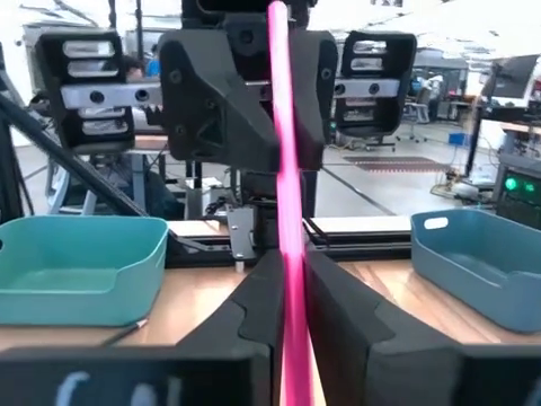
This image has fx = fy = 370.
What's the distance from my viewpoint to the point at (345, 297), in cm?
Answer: 7.4 centimetres.
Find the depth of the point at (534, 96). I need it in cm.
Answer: 355.3 centimetres.
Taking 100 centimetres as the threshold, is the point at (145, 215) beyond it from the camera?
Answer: No.
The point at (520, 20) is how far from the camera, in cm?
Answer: 425.9 centimetres.
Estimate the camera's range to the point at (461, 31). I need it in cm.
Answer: 455.5 centimetres.
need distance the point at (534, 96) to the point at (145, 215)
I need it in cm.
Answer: 423.3 centimetres.
